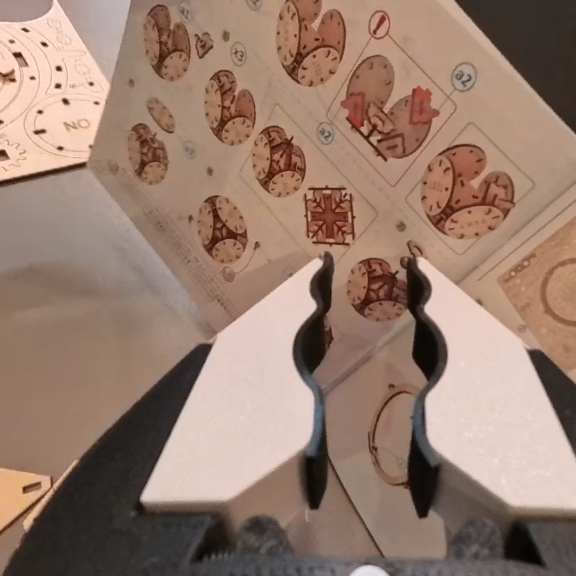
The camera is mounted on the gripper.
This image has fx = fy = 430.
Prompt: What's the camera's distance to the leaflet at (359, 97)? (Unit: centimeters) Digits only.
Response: 13.5

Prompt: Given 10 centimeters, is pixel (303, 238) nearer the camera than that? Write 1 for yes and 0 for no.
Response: 0

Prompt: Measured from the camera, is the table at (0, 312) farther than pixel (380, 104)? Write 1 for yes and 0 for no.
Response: 1

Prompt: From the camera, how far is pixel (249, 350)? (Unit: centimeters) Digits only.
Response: 9.5

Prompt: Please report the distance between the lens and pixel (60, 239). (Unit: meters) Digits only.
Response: 0.254

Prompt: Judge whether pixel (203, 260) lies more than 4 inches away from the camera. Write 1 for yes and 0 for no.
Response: 1

